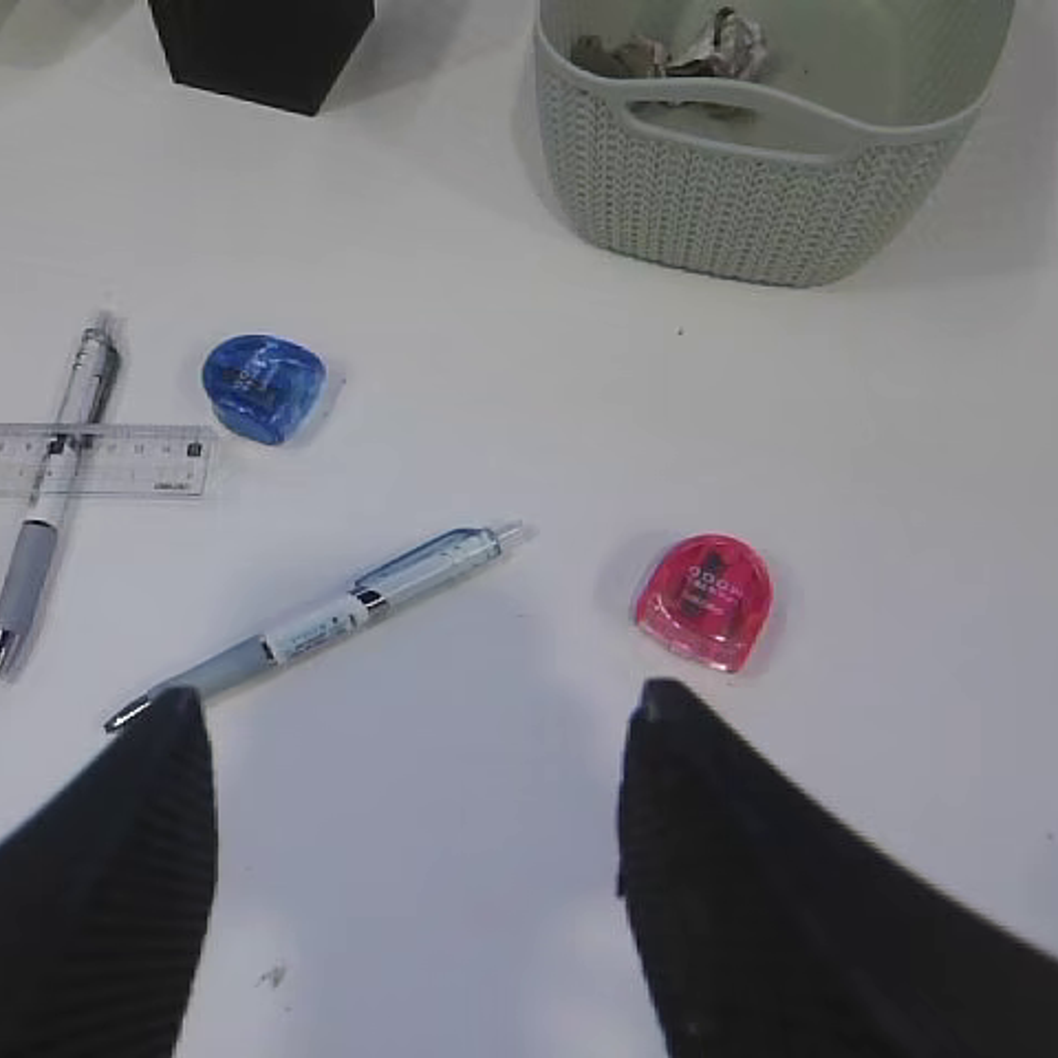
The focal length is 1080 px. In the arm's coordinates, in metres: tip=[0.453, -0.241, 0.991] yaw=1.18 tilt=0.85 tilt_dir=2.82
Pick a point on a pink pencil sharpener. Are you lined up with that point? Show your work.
Pink pencil sharpener: pixel (708, 602)
Spot straight below the gripper: (453, 875)
Gap right in the image ≈ 0.083 m
Gap up in the image ≈ 0.077 m
Image right, in the arm's axes = (cos(yaw), sin(yaw)) = (cos(1.18), sin(1.18)) = (0.381, 0.925)
Image up, in the arm's axes = (-sin(yaw), cos(yaw)) = (-0.925, 0.381)
Move = gap right * image right + gap up * image up = 0.083 * (0.381, 0.925) + 0.077 * (-0.925, 0.381) = (-0.040, 0.106) m
Target = tip + move = (0.453, -0.241) + (-0.040, 0.106) = (0.413, -0.135) m
Distance to move = sqrt((-0.040)^2 + 0.106^2) = 0.113 m
Lined up (within 0.02 m)? 0.113 >= 0.02, so no
